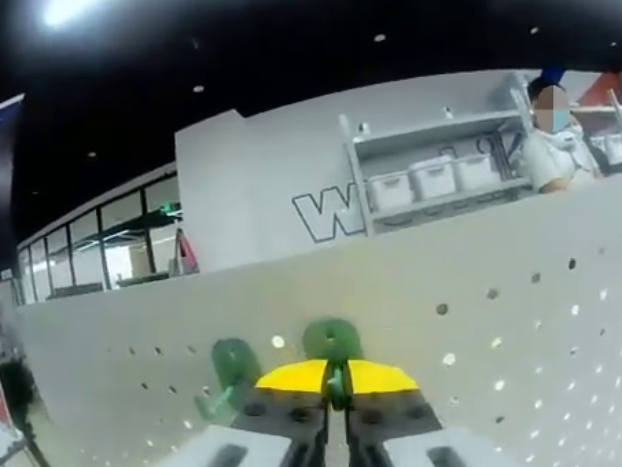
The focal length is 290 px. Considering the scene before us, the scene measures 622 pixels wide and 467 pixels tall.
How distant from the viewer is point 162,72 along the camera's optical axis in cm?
191.9

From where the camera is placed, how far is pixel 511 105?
89.68 inches

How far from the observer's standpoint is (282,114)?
2.731m

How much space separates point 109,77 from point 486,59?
12.038ft

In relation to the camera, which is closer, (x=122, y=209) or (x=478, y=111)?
(x=478, y=111)

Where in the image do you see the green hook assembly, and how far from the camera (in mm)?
(331, 339), 123 mm

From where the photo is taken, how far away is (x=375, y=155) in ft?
7.736

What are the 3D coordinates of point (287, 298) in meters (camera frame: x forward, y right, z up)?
(0.129, -0.011, -0.029)

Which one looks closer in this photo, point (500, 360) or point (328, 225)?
point (500, 360)

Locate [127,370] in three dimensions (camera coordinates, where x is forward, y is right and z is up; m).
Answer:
(0.148, -0.123, -0.091)

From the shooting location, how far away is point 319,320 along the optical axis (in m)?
0.126

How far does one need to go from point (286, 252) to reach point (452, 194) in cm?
150.9

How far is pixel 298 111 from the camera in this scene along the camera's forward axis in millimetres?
2709

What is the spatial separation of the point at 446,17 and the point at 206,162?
261.7 centimetres

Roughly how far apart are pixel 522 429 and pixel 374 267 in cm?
13.8

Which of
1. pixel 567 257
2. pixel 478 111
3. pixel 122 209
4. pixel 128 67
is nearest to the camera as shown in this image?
pixel 567 257

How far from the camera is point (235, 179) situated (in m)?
2.640

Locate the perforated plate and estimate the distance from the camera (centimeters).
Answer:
(536,326), 10.7 centimeters

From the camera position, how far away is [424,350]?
0.385 ft
